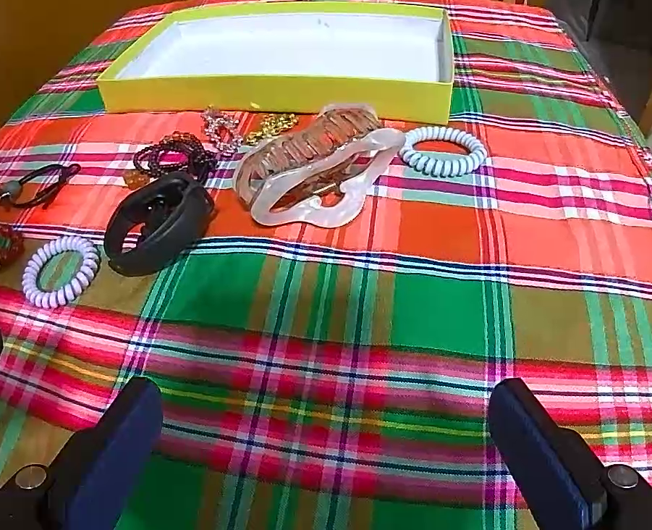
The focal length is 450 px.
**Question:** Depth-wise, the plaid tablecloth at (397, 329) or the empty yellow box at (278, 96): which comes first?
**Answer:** the plaid tablecloth

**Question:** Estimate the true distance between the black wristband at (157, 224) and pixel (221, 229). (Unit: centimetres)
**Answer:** 3.6 centimetres

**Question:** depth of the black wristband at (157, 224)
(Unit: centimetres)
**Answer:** 23.1 centimetres

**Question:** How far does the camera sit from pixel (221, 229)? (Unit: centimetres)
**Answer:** 24.0 centimetres

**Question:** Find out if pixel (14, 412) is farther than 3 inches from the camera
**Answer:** yes

